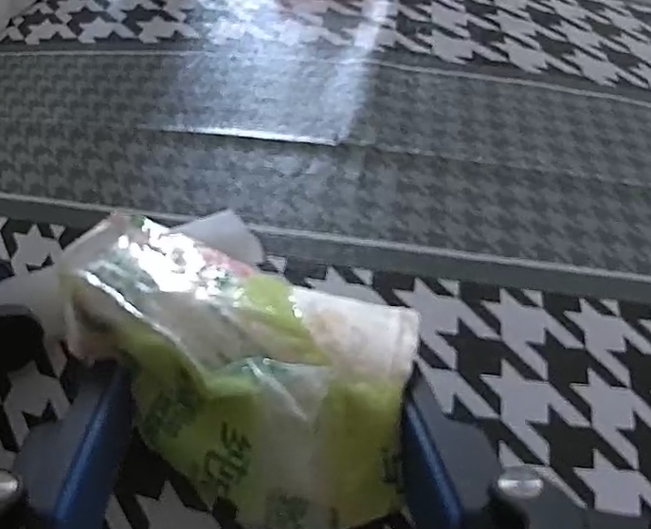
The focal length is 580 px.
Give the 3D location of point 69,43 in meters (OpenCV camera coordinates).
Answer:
(-0.126, -0.110, 0.254)

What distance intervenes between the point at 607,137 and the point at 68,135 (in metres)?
0.205

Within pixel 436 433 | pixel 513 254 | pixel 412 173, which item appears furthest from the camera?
pixel 412 173

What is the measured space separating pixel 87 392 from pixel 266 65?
172 millimetres

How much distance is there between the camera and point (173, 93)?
0.219 m

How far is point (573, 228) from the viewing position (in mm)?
167

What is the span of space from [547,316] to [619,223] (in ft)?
0.159

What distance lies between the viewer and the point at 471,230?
6.57 inches

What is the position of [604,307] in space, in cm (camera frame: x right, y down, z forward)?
(7.7, 1.3, 14.7)

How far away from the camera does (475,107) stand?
0.687ft

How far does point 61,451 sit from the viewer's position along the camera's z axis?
0.080 m

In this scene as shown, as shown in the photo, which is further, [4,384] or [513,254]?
[513,254]

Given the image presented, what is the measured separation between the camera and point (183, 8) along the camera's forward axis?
0.900 ft

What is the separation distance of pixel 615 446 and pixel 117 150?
0.181 m

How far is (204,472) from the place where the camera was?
0.337 ft

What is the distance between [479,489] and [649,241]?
0.397ft

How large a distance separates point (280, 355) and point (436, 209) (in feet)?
0.290

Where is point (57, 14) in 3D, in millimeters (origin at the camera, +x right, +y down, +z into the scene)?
(-149, -140, 280)

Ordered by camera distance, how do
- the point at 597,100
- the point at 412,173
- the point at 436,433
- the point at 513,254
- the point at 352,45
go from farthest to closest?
the point at 352,45
the point at 597,100
the point at 412,173
the point at 513,254
the point at 436,433

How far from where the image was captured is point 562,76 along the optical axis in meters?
0.227

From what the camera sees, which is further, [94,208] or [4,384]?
[94,208]

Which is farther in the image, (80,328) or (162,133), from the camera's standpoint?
(162,133)

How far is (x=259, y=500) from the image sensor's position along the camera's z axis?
0.330 feet
